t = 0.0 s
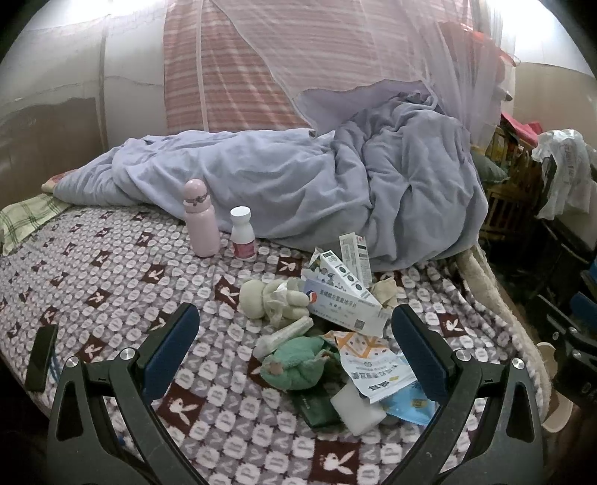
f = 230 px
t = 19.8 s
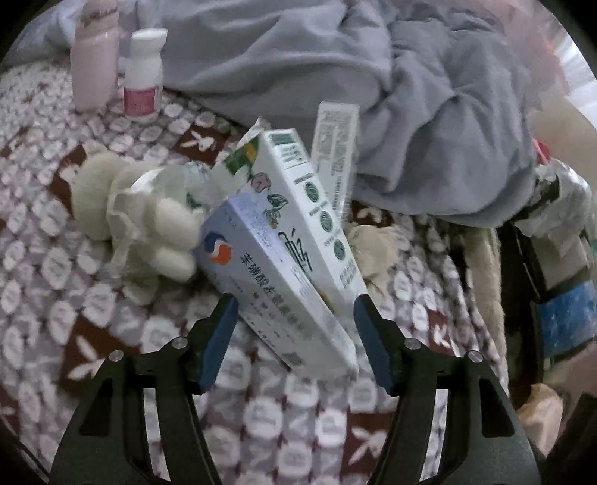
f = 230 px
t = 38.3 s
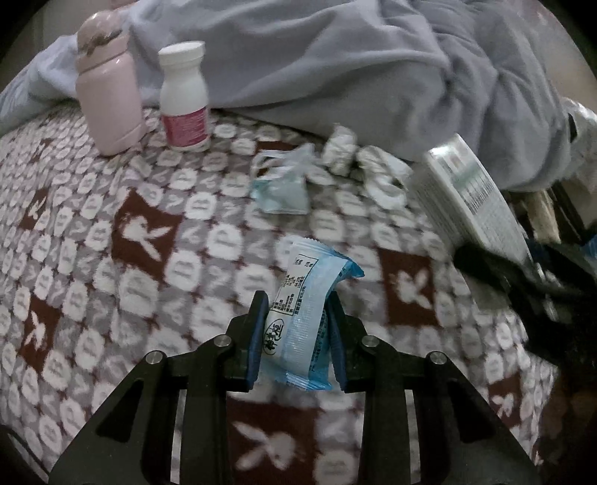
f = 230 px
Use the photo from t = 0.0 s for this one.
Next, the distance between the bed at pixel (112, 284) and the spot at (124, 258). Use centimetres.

About 9.1 cm

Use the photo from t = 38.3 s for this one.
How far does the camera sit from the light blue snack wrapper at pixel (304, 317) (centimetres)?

About 9.6 cm

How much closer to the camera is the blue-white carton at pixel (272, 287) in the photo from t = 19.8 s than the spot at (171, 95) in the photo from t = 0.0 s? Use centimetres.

107.1 cm

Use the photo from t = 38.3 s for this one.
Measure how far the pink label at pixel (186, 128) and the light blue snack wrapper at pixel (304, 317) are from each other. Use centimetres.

About 19.5 cm

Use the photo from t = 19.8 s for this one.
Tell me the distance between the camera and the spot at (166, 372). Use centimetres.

About 5.8 cm

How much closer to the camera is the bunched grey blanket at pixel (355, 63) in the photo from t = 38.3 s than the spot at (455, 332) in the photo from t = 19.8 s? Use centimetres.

8.0 cm

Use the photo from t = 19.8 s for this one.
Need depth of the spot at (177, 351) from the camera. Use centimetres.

About 6.8 cm

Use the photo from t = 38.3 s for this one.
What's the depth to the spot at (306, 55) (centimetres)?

About 14.8 cm

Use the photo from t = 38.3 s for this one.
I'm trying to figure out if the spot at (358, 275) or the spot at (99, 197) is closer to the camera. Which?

The spot at (358, 275)

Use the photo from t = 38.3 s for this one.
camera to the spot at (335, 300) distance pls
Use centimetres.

About 10.6 cm

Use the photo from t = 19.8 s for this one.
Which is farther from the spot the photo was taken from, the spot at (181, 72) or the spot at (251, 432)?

The spot at (181, 72)

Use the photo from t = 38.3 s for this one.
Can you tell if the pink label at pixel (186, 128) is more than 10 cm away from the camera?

Yes

